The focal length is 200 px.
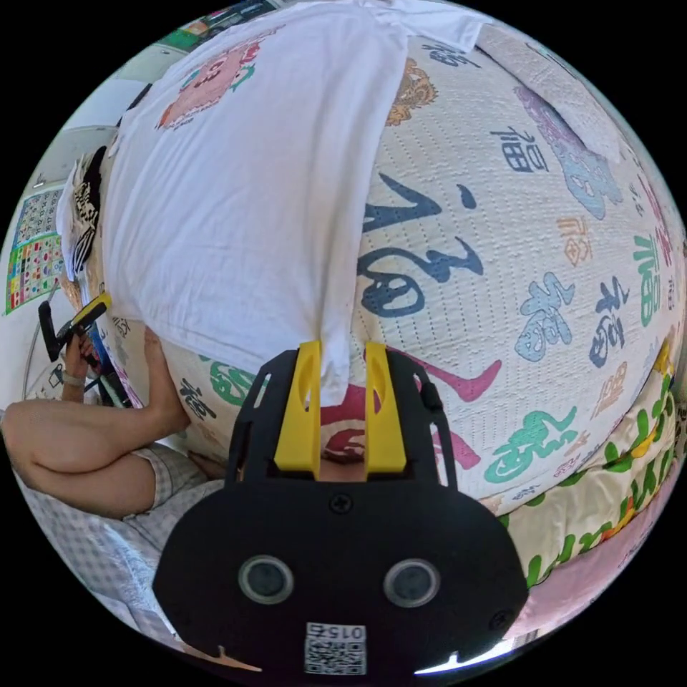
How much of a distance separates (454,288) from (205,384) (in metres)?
0.314

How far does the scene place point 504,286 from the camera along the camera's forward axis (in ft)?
0.416

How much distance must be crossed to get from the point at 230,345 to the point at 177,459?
0.370 meters

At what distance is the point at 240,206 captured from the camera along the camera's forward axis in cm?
14.5

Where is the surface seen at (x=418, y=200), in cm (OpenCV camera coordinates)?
(5.7, -10.9, 11.9)

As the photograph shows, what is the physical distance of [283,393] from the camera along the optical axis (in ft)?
0.268

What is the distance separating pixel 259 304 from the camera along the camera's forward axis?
0.176 metres

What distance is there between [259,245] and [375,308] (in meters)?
0.115

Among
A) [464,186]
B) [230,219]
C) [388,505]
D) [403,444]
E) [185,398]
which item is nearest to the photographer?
[388,505]

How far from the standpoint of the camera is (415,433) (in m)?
0.067

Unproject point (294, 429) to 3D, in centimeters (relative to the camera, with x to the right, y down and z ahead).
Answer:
(-1.7, 3.0, 6.9)

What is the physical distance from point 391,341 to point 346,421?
100mm

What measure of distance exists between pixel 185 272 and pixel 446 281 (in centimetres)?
26.6

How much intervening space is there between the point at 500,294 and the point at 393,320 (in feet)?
0.307

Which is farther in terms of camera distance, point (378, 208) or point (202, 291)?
point (202, 291)

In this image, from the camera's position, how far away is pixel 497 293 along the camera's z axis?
0.130 m

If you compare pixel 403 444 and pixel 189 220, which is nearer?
pixel 403 444

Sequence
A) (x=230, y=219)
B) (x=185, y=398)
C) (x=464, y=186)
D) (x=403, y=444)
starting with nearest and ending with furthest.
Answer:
(x=403, y=444) → (x=464, y=186) → (x=230, y=219) → (x=185, y=398)

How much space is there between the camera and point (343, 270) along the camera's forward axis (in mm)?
148

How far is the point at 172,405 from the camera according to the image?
0.309 m

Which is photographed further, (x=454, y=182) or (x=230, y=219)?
(x=230, y=219)

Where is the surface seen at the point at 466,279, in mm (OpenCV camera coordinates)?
(95, -52, 132)

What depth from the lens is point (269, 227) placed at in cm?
14.8
